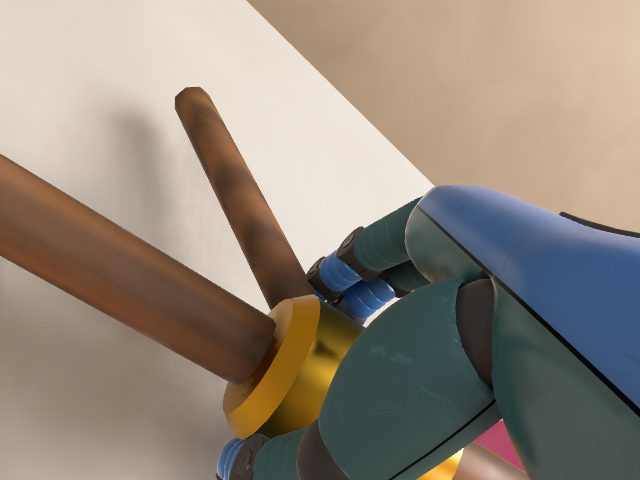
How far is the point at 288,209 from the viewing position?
0.306 m

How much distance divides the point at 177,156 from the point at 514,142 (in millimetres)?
1814

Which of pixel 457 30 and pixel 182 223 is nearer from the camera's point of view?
pixel 182 223

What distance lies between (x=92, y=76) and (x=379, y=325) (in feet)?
0.773

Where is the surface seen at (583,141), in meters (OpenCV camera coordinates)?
(1.024, -0.383, 1.752)

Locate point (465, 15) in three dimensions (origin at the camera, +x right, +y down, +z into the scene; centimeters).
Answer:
(50.5, -77.9, 156.5)

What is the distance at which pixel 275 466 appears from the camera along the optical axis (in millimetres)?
111

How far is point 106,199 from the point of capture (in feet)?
0.718

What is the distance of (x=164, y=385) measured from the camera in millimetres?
195

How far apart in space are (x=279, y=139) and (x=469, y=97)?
1.603 metres

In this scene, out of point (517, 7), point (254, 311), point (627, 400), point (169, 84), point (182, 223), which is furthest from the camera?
point (517, 7)

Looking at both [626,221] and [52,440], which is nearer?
[52,440]

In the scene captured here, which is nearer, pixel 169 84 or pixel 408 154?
pixel 169 84

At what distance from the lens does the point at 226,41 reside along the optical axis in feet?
1.163

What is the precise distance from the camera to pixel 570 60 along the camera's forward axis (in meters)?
1.581

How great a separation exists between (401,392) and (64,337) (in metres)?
0.150

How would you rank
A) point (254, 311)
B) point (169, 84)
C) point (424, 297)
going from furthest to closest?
point (169, 84)
point (254, 311)
point (424, 297)

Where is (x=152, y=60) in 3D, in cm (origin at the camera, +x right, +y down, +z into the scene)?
(-10.7, -11.5, 28.8)

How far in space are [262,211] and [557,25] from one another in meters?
1.712

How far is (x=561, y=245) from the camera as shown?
75 millimetres

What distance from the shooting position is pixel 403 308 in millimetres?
90

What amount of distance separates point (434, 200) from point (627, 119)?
1942 millimetres

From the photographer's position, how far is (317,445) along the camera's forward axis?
0.098 meters
